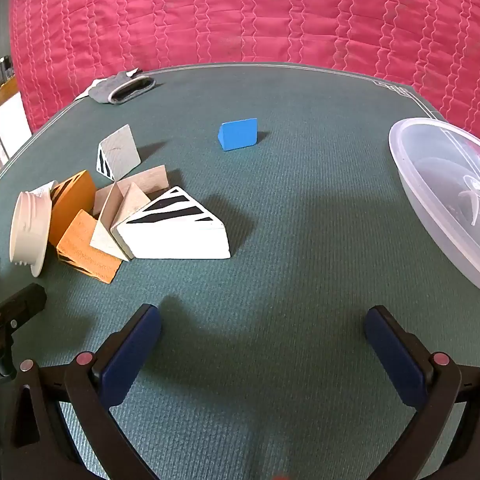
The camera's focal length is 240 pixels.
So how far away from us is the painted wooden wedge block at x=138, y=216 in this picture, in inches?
It's 4.4 inches away.

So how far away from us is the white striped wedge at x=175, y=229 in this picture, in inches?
It's 4.4 inches away.

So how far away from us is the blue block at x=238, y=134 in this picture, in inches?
It's 7.3 inches away.

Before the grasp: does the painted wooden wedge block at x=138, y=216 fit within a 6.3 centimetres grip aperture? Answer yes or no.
yes

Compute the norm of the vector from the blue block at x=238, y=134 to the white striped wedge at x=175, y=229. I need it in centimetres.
My estimate is 11.2 centimetres.

